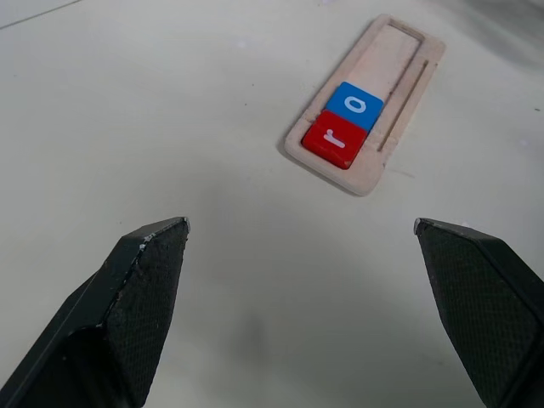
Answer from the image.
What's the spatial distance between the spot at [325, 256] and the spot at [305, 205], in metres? Close to 0.029 m.
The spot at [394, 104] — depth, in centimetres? Roughly 21.7 cm.
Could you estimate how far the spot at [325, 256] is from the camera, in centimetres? Roughly 16.6 cm from the viewpoint.
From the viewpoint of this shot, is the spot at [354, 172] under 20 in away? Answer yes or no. Yes.
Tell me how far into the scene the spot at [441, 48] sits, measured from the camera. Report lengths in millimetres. Approximately 250 mm.
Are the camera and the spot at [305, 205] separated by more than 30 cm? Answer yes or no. No.
